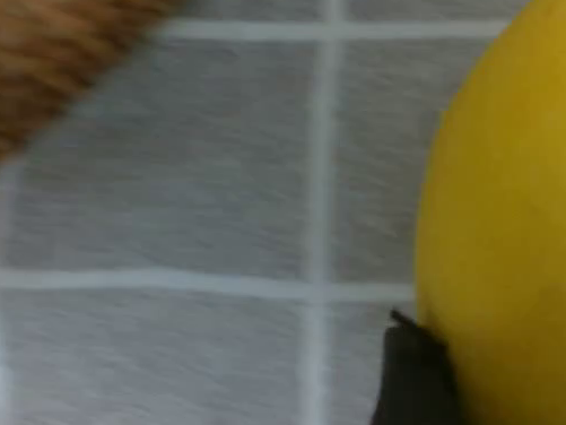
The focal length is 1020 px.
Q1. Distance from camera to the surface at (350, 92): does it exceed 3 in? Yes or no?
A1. Yes

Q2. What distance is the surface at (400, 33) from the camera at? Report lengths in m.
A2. The surface at (400, 33) sits about 0.146 m away.

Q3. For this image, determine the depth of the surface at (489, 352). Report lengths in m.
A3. Around 0.107 m.

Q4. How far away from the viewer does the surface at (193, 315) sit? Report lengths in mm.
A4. 152 mm from the camera.

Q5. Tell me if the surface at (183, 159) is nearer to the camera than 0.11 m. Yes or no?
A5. No

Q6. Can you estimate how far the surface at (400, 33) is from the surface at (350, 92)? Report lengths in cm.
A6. Close to 1.1 cm.

